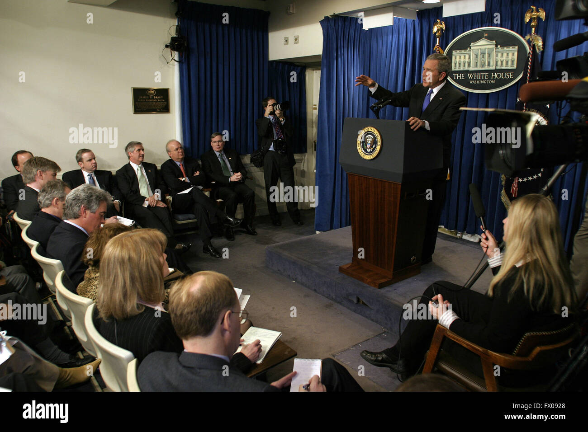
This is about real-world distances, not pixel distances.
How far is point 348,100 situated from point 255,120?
147 cm

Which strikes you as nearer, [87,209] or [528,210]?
[528,210]

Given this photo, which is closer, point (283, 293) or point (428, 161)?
point (428, 161)

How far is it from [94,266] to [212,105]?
3780mm

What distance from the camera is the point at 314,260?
3654mm

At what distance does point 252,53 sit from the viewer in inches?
227

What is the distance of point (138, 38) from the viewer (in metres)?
4.93

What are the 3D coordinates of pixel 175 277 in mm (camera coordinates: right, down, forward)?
(-699, 363, 2570)

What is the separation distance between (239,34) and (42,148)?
9.02 feet

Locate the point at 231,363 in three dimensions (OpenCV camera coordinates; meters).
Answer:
(-0.23, 0.56, 1.64)

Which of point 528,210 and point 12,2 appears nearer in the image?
point 528,210

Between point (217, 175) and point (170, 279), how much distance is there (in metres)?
2.86

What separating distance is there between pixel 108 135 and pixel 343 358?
369cm

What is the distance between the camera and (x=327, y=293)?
342 centimetres

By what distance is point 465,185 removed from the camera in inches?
164

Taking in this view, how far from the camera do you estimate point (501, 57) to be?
3.71 meters

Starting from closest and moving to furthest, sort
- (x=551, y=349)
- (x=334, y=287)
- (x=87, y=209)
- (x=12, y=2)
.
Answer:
(x=551, y=349)
(x=87, y=209)
(x=334, y=287)
(x=12, y=2)

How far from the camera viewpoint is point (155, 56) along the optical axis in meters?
5.08

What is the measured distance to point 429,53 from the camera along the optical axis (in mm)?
4234

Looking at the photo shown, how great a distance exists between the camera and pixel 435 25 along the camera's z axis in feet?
13.5

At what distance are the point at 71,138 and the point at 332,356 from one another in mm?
3685

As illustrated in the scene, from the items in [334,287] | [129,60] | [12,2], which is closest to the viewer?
[334,287]

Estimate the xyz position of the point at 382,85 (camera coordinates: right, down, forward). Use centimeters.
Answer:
(94, -139, 462)
